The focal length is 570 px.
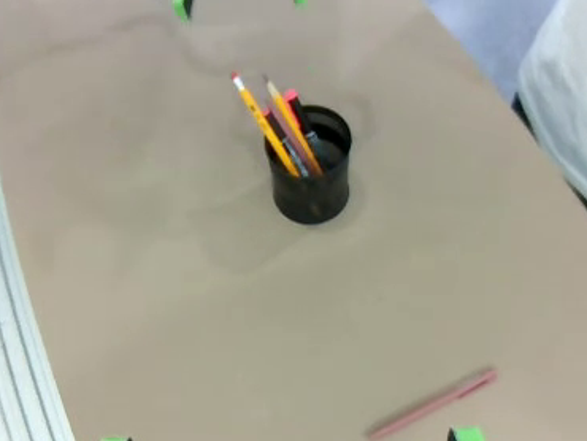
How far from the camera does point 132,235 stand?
2.023 ft

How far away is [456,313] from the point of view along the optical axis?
55.6cm

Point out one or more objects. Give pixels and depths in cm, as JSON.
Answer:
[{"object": "pencil", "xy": [259, 119], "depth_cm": 53.7}, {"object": "holder", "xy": [313, 167], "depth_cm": 58.2}]

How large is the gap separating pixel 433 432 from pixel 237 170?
1.145 feet

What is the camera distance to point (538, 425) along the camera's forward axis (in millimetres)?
499

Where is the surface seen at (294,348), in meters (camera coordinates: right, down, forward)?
(0.001, 0.124, 0.551)

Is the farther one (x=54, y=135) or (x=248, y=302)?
(x=54, y=135)

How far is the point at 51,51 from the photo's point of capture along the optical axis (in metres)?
0.757

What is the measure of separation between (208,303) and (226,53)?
0.337m

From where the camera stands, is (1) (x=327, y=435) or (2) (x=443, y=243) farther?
(2) (x=443, y=243)

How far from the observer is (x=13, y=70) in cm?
74.9

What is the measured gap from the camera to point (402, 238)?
0.595 m

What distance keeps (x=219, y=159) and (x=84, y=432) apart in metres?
0.332

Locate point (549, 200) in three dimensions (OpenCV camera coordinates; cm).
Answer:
(28.7, -2.7, 60.5)

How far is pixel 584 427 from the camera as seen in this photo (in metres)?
0.493

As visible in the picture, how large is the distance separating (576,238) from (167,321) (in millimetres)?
448

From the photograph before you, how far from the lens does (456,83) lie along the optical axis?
26.85 inches

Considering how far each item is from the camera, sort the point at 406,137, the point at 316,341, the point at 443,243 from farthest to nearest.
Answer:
the point at 406,137 > the point at 443,243 > the point at 316,341
